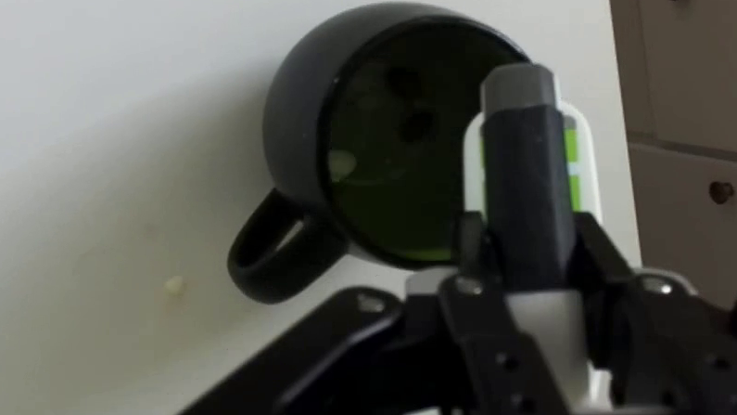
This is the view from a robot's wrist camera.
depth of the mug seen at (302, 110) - 23 centimetres.
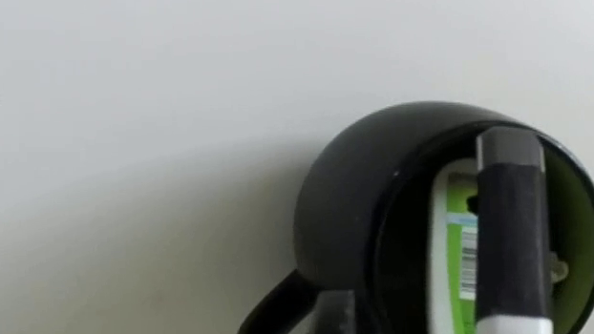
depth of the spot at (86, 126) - 30 centimetres.
